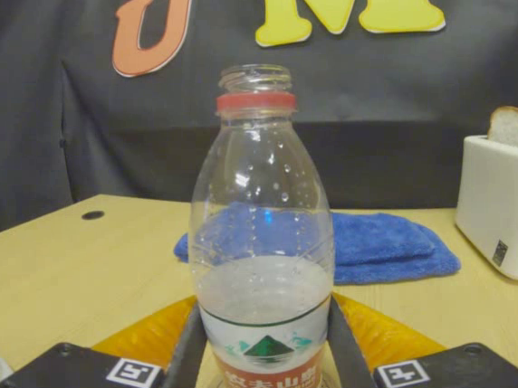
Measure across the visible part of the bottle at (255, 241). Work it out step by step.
Physical size ≈ 5.4 cm
Endpoints: (189, 241), (332, 241)
Size in the image = 332 - 189 = 143 px
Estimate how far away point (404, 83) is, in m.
0.418
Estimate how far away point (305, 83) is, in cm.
49.3
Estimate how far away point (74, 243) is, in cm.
42.8
